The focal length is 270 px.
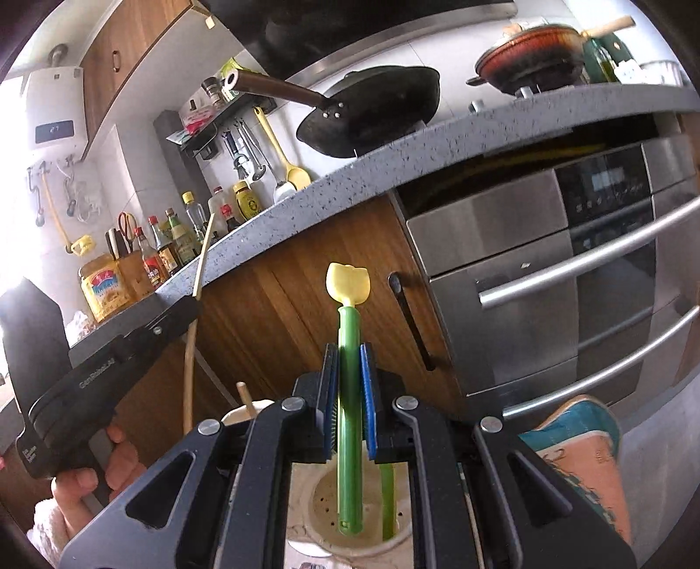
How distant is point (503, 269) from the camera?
289mm

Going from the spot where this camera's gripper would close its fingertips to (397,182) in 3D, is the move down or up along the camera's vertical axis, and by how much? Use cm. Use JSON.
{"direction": "up", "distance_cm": 14.3}

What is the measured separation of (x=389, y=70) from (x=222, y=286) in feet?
1.559

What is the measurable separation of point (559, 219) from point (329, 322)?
0.341 metres

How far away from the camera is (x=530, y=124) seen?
0.629 feet

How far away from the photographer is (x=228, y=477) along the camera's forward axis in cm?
5.8

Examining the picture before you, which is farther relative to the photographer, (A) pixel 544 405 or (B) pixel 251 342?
(B) pixel 251 342

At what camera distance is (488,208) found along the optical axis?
26.8 cm

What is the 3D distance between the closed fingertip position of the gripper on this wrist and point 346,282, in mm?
42

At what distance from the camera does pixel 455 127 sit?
0.218m

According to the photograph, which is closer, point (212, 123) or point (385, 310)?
point (385, 310)

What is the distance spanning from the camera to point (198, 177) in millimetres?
922

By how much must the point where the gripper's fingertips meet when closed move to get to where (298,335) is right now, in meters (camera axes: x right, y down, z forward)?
(-0.075, 0.039, 0.277)

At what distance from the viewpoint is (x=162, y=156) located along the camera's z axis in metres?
0.853

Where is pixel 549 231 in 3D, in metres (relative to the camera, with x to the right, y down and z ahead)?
(0.246, -0.067, 0.254)

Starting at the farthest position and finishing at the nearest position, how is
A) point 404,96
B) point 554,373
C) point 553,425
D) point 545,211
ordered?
1. point 404,96
2. point 554,373
3. point 545,211
4. point 553,425

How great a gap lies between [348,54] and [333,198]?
718mm

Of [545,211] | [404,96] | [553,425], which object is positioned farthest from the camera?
[404,96]

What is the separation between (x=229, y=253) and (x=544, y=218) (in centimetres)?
40.8

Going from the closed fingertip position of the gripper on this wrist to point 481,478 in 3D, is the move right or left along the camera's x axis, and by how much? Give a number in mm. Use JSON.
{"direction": "right", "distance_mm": 36}

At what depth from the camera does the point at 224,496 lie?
0.171 ft

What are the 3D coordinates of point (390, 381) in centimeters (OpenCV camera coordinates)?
(1.6, 3.5, 9.4)

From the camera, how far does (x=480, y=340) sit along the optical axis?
335 mm

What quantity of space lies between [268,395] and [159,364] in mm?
231

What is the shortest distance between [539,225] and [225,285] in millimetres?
457

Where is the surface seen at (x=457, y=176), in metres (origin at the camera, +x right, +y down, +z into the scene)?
(0.142, -0.143, 0.305)
